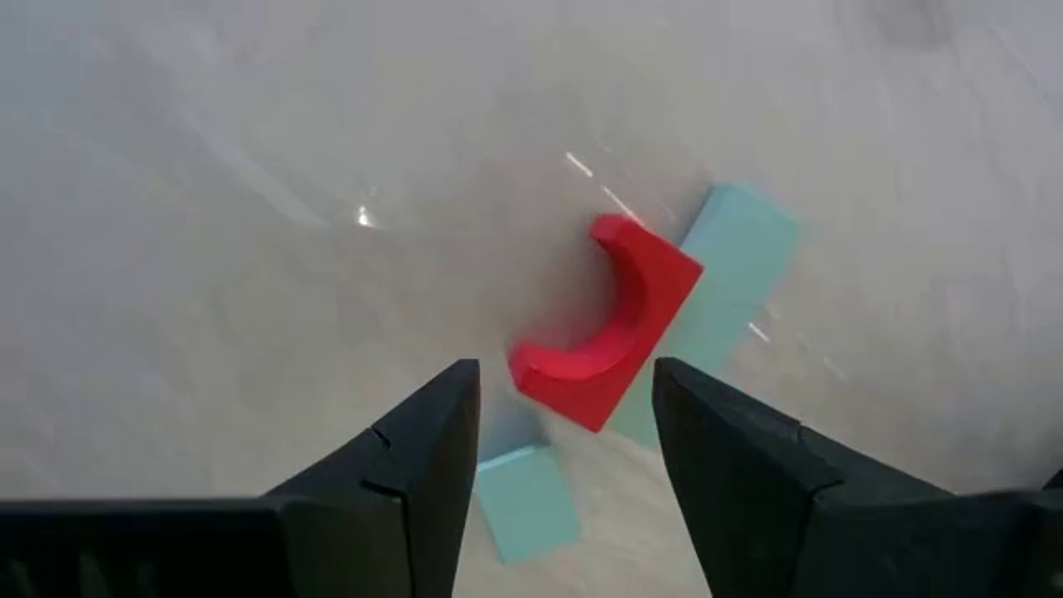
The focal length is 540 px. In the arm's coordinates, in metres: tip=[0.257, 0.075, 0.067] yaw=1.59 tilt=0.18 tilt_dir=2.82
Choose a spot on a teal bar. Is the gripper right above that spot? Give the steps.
Teal bar: at (733, 246)
Going straight down, the gripper lands at: (544, 304)
Gap right in the image ≈ 0.064 m
Gap up in the image ≈ 0.021 m
Image right, in the arm's axes = (cos(yaw), sin(yaw)) = (cos(1.59), sin(1.59)) = (-0.019, 1.000)
Image up, in the arm's axes = (-sin(yaw), cos(yaw)) = (-1.000, -0.019)
Move = gap right × image right + gap up × image up = 0.064 × (-0.019, 1.000) + 0.021 × (-1.000, -0.019) = (-0.022, 0.064) m
Goal = tip + move = (0.257, 0.075) + (-0.022, 0.064) = (0.235, 0.139) m
Distance to move = √((-0.022)² + 0.064²) = 0.068 m
Lined up (within 0.02 m)? 0.068 ≥ 0.02, so no
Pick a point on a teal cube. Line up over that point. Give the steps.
Teal cube: at (524, 502)
Going straight down, the gripper lands at: (544, 304)
Gap right in the image ≈ -0.007 m
Gap up in the image ≈ -0.066 m
Image right, in the arm's axes = (cos(yaw), sin(yaw)) = (cos(1.59), sin(1.59)) = (-0.019, 1.000)
Image up, in the arm's axes = (-sin(yaw), cos(yaw)) = (-1.000, -0.019)
Move = gap right × image right + gap up × image up = -0.007 × (-0.019, 1.000) + (-0.066) × (-1.000, -0.019) = (0.066, -0.006) m
Goal = tip + move = (0.257, 0.075) + (0.066, -0.006) = (0.323, 0.069) m
Distance to move = √(0.066² + (-0.006)²) = 0.066 m
Lined up before moving (within 0.02 m)? 0.066 ≥ 0.02, so no
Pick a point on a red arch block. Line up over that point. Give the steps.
Red arch block: at (612, 329)
Going straight down, the gripper lands at: (544, 304)
Gap right in the image ≈ 0.023 m
Gap up in the image ≈ -0.006 m
Image right, in the arm's axes = (cos(yaw), sin(yaw)) = (cos(1.59), sin(1.59)) = (-0.019, 1.000)
Image up, in the arm's axes = (-sin(yaw), cos(yaw)) = (-1.000, -0.019)
Move = gap right × image right + gap up × image up = 0.023 × (-0.019, 1.000) + (-0.006) × (-1.000, -0.019) = (0.006, 0.023) m
Goal = tip + move = (0.257, 0.075) + (0.006, 0.023) = (0.263, 0.098) m
Distance to move = √(0.006² + 0.023²) = 0.024 m
Lined up before moving (within 0.02 m)? 0.024 ≥ 0.02, so no
